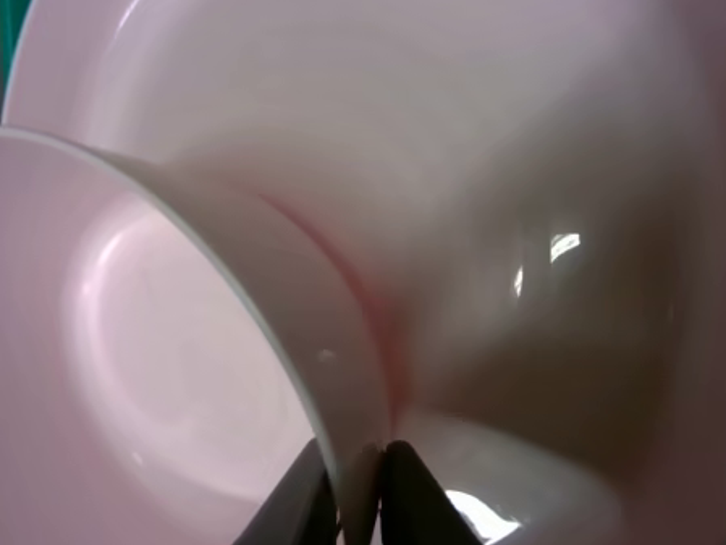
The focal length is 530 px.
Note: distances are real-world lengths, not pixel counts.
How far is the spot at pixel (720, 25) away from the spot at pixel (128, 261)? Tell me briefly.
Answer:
Somewhere around 13.7 cm.
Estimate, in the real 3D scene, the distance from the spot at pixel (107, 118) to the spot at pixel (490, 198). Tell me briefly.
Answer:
10.6 cm
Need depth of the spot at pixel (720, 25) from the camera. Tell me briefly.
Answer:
Approximately 8.4 cm.
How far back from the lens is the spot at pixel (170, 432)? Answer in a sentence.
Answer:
It's roughly 14.0 cm from the lens.
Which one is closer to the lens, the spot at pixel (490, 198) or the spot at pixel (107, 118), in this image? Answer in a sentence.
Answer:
Pretty sure it's the spot at pixel (490, 198).
